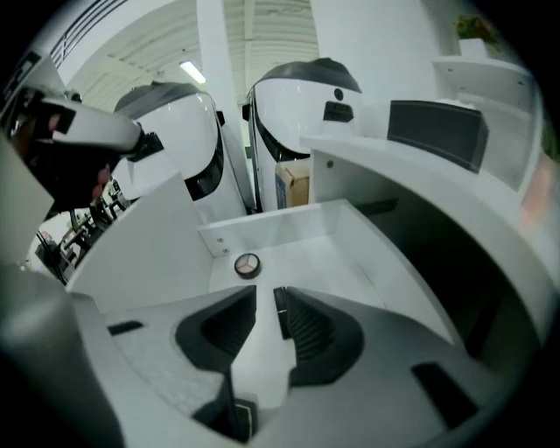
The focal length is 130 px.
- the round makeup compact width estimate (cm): 4.9
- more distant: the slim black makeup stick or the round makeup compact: round makeup compact
